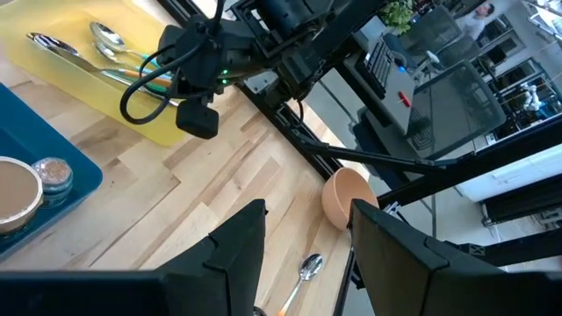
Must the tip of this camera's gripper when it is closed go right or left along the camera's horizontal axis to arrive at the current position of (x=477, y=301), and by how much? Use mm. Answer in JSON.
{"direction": "right", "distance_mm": 21}

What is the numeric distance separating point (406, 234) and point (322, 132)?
28.29 inches

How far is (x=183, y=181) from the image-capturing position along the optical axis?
453 mm

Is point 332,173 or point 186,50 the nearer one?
point 186,50

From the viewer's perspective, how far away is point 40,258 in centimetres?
30.2

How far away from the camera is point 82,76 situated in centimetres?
38.3

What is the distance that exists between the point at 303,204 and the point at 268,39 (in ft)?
1.211

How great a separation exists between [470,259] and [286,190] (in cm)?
53.5

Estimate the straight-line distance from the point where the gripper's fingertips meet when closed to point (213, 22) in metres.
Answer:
0.248

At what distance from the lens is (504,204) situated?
378.4 cm

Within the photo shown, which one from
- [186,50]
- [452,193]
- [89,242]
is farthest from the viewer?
[452,193]

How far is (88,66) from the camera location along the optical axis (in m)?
0.430

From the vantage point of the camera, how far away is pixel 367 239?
0.289ft

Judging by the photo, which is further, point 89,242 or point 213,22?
point 89,242

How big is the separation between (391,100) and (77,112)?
3.296 feet

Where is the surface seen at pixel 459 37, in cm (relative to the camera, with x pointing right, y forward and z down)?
(209.8, 335.2, -146.9)

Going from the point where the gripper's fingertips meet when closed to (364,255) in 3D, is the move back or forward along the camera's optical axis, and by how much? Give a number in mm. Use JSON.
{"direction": "back", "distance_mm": 19}

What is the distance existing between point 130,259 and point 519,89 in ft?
16.195

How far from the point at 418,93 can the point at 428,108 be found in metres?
0.120

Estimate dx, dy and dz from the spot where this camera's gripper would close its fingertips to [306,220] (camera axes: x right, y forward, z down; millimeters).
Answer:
(39, 481, 106)

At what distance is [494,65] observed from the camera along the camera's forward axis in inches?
151.23

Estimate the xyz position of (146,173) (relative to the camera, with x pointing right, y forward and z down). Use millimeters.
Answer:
(-203, 420, 19)

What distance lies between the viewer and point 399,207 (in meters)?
0.658

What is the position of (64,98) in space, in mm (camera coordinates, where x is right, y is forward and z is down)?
(-306, 393, -87)

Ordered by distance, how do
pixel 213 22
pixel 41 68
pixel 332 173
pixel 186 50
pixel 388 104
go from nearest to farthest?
pixel 213 22, pixel 186 50, pixel 41 68, pixel 332 173, pixel 388 104

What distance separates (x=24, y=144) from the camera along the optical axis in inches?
13.07

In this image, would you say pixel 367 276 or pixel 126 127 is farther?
pixel 126 127
